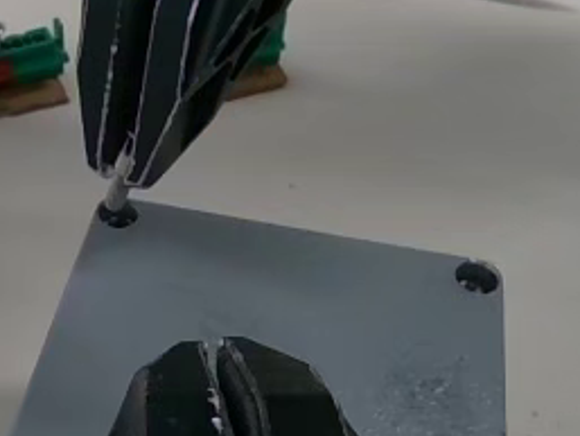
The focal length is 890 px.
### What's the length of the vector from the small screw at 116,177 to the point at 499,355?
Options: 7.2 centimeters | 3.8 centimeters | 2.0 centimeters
7.2 centimeters

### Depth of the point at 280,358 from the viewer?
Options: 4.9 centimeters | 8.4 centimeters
8.4 centimeters

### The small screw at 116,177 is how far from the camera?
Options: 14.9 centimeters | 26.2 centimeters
14.9 centimeters

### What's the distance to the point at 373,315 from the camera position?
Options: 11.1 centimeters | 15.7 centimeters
15.7 centimeters

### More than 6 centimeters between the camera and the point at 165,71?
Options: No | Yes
Yes

